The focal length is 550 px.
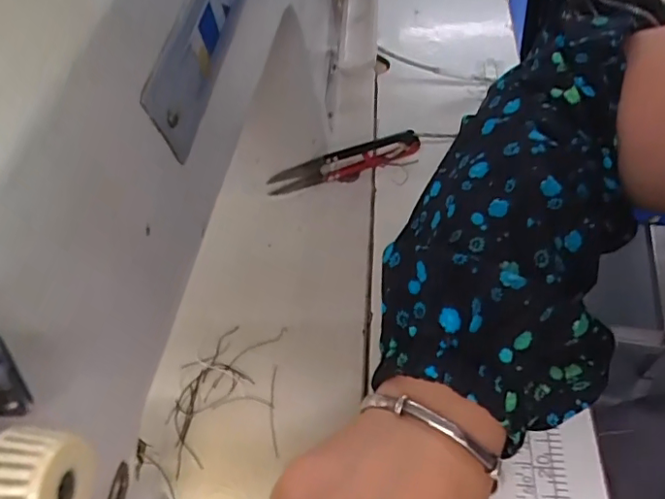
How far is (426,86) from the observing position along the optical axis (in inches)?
17.03

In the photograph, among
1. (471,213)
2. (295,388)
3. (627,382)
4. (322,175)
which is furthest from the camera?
(627,382)

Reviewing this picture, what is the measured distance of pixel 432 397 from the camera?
0.221 metres

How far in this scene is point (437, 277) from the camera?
239 mm

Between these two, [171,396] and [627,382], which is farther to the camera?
[627,382]

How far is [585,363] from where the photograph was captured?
9.58 inches

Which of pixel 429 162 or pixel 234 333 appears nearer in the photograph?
pixel 234 333

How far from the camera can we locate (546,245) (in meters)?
0.255

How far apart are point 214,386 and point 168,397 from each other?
2.6 centimetres

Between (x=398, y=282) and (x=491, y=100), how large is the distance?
13.5 centimetres

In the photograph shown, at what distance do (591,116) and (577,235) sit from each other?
2.58 inches

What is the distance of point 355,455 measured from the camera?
20.7cm

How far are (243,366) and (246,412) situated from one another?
0.086 ft

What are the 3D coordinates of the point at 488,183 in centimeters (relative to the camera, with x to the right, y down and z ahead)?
(7.8, -3.3, 27.5)

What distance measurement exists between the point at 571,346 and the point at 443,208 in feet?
0.301

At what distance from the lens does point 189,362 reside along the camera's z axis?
309 mm

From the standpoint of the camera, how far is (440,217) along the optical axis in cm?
29.0

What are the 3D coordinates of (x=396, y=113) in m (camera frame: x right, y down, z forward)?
(0.050, -0.105, 0.424)

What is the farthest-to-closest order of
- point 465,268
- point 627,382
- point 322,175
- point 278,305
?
point 627,382 > point 322,175 > point 278,305 > point 465,268

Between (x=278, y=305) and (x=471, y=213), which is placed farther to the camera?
(x=278, y=305)

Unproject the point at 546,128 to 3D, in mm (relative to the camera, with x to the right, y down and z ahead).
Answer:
(108, -61, 276)

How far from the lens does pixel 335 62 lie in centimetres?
34.0

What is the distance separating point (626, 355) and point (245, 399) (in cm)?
87.2
